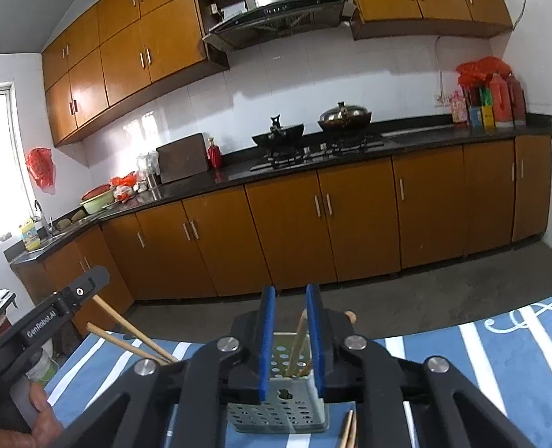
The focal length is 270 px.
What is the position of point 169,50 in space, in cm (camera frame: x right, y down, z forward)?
(-67.2, -106.8, 132.8)

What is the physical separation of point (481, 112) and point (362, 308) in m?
1.503

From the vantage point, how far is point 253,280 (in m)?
1.605

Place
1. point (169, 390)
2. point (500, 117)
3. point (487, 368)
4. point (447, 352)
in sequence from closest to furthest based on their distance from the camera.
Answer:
point (169, 390) → point (487, 368) → point (447, 352) → point (500, 117)

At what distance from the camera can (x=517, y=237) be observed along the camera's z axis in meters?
1.217

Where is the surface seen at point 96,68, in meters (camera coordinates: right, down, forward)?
(-1.331, -1.130, 1.414)

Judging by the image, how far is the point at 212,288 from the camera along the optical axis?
1677mm

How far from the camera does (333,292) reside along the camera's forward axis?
5.043 ft

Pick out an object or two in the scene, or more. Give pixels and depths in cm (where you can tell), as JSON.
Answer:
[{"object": "cloth", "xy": [534, 357]}, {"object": "holder", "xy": [278, 410], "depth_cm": 25.2}]

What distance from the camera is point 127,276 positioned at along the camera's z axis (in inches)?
69.88

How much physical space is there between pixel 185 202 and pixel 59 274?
3.077 feet

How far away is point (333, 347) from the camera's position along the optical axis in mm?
74

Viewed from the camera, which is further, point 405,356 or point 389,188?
point 389,188

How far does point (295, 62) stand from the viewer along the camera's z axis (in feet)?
5.254

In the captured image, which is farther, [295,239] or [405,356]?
[295,239]

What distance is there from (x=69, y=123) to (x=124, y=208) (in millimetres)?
957

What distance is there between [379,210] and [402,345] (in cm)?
104.9

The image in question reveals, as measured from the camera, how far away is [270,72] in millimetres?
1652
